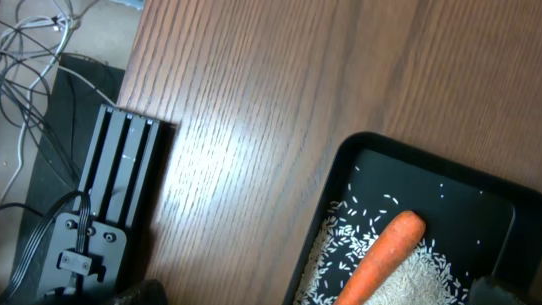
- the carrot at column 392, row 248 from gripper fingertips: 19.8 centimeters
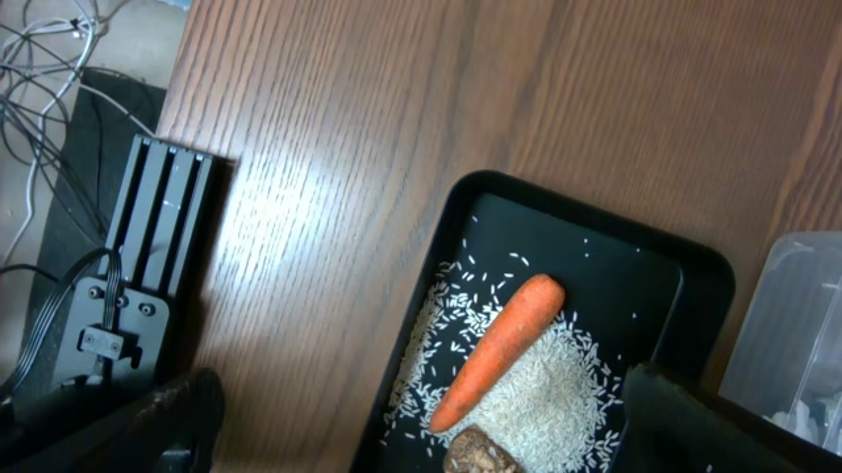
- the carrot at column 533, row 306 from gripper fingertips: 19.7 centimeters
